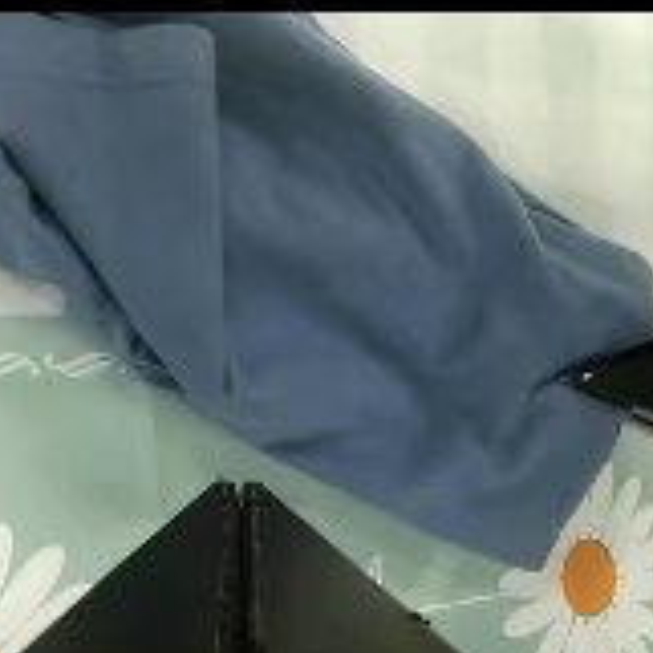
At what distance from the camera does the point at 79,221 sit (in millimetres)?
354

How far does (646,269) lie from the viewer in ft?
1.67

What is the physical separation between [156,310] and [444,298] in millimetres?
137

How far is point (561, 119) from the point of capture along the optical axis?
1.666 feet

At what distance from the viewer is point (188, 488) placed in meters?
0.37

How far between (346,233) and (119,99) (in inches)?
4.23

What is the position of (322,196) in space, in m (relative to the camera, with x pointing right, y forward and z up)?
(-0.002, 0.408, 0.054)

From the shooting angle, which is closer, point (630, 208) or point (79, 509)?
point (79, 509)

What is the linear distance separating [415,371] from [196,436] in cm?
10.7

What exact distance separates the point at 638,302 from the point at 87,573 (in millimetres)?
302

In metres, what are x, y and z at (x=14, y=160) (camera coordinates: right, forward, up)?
(-0.114, 0.351, 0.061)

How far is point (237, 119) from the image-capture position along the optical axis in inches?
15.46

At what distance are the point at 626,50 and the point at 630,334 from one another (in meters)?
0.16

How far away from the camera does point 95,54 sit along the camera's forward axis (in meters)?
0.37

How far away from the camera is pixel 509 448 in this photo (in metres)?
0.46

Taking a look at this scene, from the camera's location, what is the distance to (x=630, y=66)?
0.54m

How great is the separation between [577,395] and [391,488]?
0.12 m

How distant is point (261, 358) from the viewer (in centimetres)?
39.1

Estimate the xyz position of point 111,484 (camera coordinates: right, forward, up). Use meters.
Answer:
(-0.080, 0.355, -0.059)

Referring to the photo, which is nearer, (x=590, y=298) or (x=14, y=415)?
(x=14, y=415)
